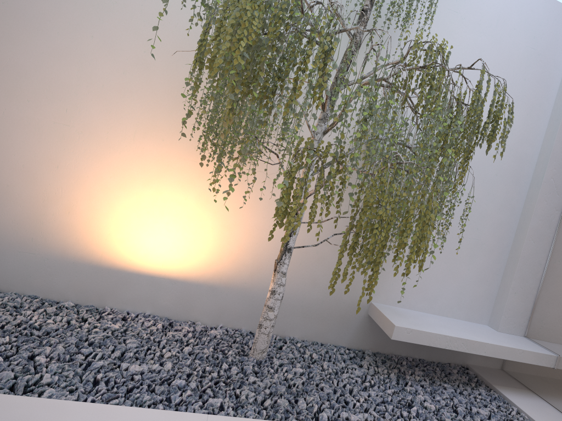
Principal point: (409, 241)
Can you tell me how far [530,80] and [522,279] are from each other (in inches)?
70.3

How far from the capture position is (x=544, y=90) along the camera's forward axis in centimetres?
418

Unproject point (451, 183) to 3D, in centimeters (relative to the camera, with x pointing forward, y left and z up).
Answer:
(253, -22, 32)

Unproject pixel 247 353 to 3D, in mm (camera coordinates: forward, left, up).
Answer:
(3104, 1083, -755)

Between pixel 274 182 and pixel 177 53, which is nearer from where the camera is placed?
pixel 274 182

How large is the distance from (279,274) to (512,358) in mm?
1897

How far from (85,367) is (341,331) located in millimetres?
1842

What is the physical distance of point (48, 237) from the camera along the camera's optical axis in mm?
3075

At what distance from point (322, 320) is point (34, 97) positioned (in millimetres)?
2470

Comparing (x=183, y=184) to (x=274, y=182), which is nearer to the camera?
(x=274, y=182)

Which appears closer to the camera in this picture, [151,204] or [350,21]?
[151,204]

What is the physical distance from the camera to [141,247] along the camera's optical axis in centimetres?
326

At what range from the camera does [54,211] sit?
10.1 feet

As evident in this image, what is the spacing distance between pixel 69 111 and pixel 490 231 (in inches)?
129

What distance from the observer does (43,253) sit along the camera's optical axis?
3.08m

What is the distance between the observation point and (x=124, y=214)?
126 inches

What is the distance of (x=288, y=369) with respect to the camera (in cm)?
304

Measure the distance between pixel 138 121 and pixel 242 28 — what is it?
1764 mm

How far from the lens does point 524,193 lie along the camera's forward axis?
167 inches

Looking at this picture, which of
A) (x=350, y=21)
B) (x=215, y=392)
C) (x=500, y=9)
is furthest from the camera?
(x=500, y=9)

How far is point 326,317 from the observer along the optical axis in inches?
149

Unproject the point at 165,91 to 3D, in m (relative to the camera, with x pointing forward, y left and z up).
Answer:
(3.19, 1.72, 1.04)

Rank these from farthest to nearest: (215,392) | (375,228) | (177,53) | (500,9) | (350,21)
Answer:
(500,9), (350,21), (177,53), (215,392), (375,228)
